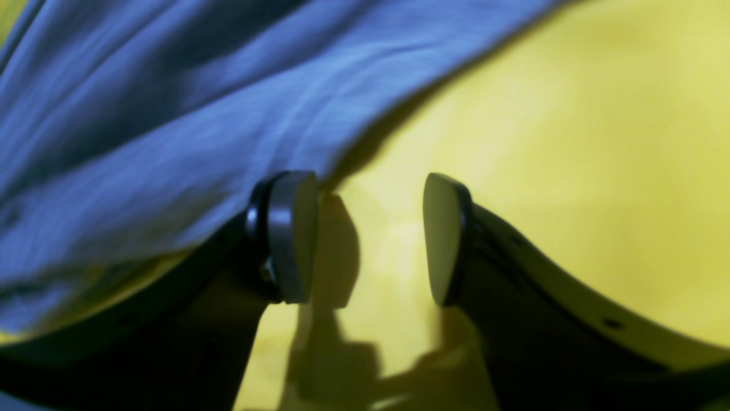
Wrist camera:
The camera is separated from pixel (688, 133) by 10.8 cm.
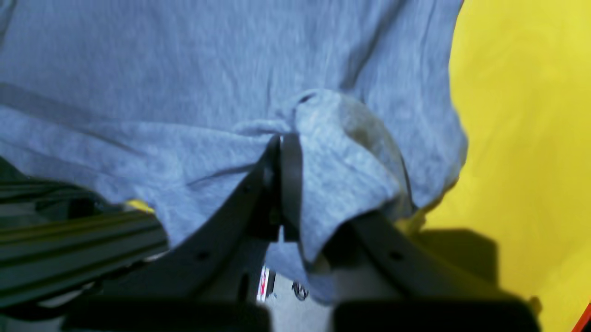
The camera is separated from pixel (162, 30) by 24.0 cm.
